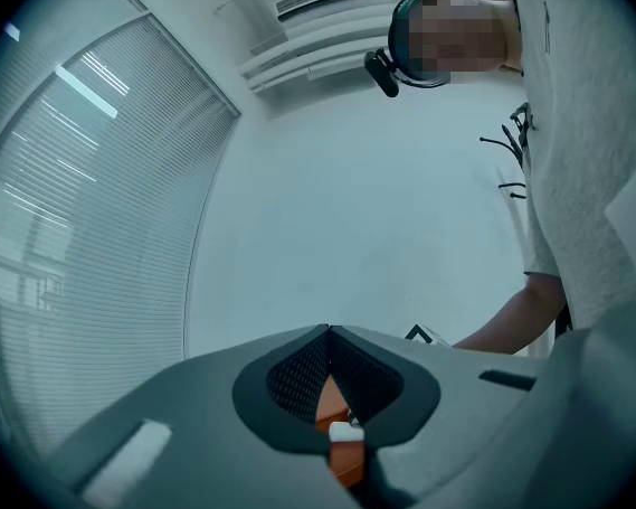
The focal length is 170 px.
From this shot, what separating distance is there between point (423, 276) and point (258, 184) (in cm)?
121.8

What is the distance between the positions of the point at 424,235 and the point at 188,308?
1.24 m

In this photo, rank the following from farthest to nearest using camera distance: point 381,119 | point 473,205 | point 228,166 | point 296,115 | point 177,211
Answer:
point 296,115 → point 228,166 → point 381,119 → point 177,211 → point 473,205

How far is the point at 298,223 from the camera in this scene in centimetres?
95.2

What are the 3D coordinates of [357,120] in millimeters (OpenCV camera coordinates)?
(264, -949, 967)

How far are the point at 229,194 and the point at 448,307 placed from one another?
141.3 centimetres

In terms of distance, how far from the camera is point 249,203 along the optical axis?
3.823ft

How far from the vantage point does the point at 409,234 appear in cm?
69.6

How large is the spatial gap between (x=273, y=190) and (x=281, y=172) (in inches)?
5.84

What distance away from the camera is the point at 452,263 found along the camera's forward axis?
595 mm

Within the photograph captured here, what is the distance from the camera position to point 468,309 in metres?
0.53

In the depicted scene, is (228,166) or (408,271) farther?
(228,166)

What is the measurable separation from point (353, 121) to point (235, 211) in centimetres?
106.7

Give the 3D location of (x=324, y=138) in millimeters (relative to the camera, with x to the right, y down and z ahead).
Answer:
(37, -822, 1038)

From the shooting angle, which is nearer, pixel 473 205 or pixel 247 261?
pixel 473 205

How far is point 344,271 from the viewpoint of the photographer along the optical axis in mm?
789

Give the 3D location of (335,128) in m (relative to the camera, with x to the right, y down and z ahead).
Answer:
(0.116, -0.907, 1.022)

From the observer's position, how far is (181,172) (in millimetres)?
731

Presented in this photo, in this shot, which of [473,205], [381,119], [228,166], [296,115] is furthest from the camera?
[296,115]

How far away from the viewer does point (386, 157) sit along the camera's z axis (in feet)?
2.69

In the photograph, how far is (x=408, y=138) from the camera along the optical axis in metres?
0.79

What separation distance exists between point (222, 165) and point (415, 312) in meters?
1.41

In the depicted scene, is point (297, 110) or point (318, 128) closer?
point (318, 128)
